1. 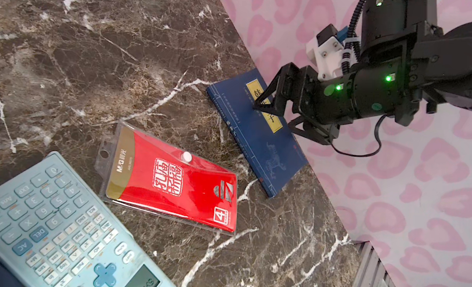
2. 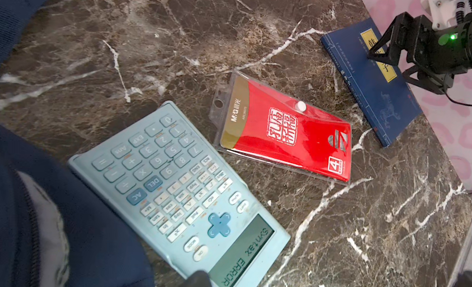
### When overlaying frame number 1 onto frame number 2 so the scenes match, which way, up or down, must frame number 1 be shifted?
up

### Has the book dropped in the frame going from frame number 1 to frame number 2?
no

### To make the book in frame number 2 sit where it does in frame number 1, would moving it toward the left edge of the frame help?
yes

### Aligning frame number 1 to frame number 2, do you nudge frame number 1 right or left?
right

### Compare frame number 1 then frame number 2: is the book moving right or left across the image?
right

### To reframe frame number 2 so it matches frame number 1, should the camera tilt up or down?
up

